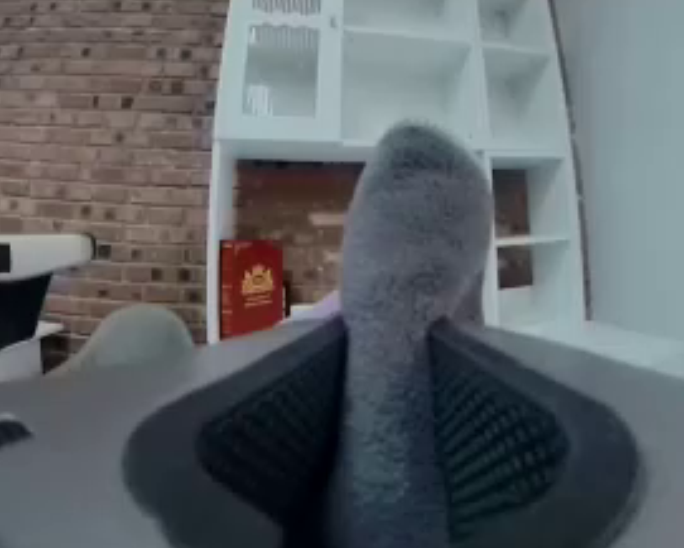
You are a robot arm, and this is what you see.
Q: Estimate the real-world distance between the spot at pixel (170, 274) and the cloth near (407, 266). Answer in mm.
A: 1198mm or so.
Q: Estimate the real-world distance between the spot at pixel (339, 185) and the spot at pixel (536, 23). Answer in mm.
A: 872mm or so.
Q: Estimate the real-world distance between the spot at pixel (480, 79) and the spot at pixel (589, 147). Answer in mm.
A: 684mm or so.
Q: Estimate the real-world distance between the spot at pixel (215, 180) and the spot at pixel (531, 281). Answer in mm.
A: 1110mm or so.
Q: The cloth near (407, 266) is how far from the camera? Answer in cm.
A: The depth is 10.7cm.
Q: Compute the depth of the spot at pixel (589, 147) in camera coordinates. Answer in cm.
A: The camera is 124.8cm from the spot at pixel (589, 147).
